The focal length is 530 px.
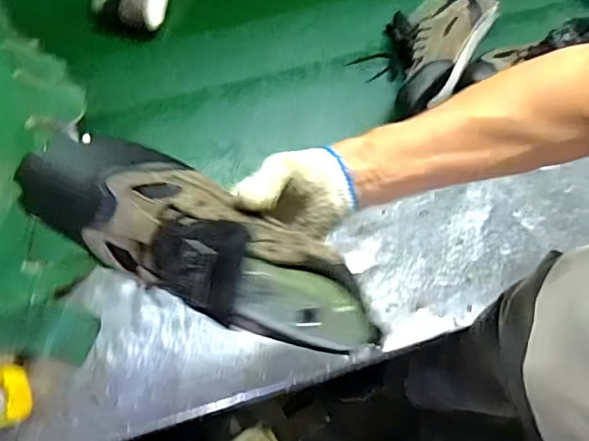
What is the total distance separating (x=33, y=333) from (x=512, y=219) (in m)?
0.696

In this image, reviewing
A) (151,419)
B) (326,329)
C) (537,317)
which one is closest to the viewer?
(326,329)

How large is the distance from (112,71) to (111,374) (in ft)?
1.536

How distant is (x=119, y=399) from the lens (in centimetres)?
69.6

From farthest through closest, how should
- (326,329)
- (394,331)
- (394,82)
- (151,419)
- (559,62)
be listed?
(394,82) → (394,331) → (151,419) → (559,62) → (326,329)

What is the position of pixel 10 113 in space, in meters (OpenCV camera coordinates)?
(-0.381, -0.144, 0.690)

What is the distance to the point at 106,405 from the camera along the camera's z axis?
27.10 inches

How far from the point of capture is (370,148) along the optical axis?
1.632ft

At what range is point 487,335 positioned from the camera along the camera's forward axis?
0.677m

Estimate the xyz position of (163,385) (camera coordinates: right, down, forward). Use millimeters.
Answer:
(-178, 226, 715)

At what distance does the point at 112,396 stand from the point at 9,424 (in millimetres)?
126

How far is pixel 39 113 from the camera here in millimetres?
737

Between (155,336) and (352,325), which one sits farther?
(155,336)

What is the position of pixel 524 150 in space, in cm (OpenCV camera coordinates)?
(19.3, -6.0, 46.4)

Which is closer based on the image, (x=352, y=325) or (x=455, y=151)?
(x=352, y=325)

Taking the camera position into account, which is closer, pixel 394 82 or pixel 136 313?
pixel 136 313

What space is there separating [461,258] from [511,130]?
37.1 cm

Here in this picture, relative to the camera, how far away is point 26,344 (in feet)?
2.199

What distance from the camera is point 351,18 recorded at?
92.1 cm

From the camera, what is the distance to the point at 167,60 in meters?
0.859

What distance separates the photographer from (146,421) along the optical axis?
700 millimetres

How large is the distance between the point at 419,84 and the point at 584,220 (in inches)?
12.71

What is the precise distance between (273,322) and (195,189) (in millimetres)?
128
